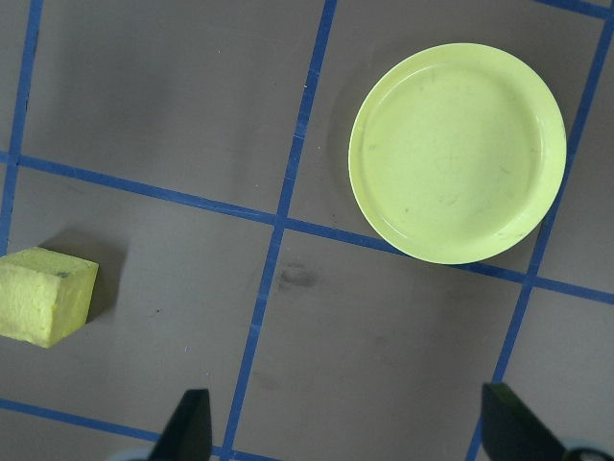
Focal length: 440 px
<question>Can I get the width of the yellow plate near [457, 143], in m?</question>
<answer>Approx. 0.184 m</answer>
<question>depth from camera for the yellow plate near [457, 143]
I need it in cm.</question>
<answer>Approx. 39.0 cm</answer>
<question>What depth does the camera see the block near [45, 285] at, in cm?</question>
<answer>Approx. 35.2 cm</answer>
